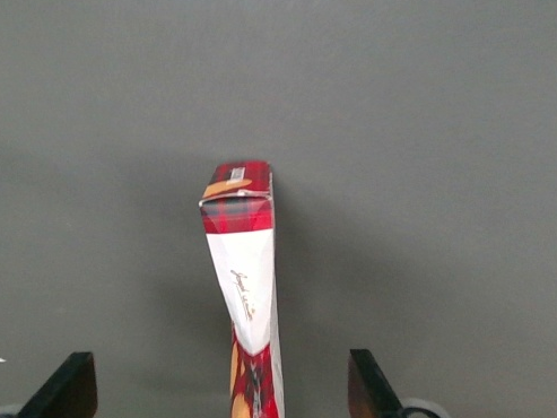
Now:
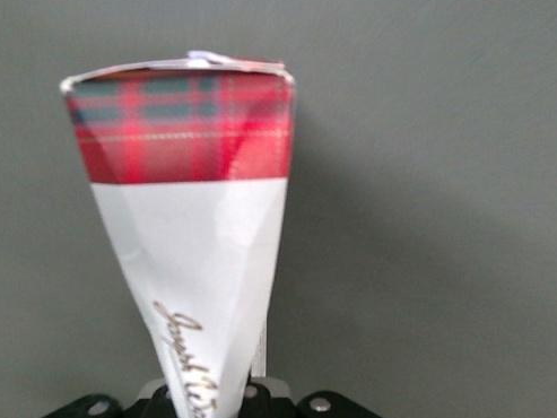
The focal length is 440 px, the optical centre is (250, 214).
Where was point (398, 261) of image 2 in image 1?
[342, 258]
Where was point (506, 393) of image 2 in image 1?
[414, 339]
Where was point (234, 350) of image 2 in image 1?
[257, 288]
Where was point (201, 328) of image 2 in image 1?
[247, 277]
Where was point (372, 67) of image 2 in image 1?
[319, 146]
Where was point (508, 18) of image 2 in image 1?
[391, 120]
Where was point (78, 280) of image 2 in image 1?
[140, 279]
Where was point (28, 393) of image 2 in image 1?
[101, 361]
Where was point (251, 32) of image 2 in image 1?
[250, 128]
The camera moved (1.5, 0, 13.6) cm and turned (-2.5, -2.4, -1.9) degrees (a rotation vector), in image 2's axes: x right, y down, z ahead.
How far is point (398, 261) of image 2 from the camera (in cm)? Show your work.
Match in image 1: (342, 258)
Lens distortion: small
Corrected for the turn = (342, 258) rotated by (2.5, 2.4, 1.9) degrees = (360, 242)
Disparity in x = 360 - 398 = -38 px
Pixels from centre = 360 - 250 = 110 px
Depth = (focal length * move right - pixels from centre * move ahead) / disparity = (440 * 1.5 - 110 * 13.6) / (-38) = (660 - 1496) / (-38) = -836 / (-38) = 22.0 cm
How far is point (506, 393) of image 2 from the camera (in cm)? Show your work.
Match in image 1: (414, 339)
Lens distortion: small
Corrected for the turn = (414, 339) rotated by (2.5, 2.4, 1.9) degrees = (429, 326)
Disparity in x = 429 - 506 = -77 px
Pixels from centre = 429 - 250 = 179 px
Depth = (focal length * move right - pixels from centre * move ahead) / disparity = (440 * 1.5 - 179 * 13.6) / (-77) = (660 - 2434.4) / (-77) = -1774.4 / (-77) = 23.0 cm
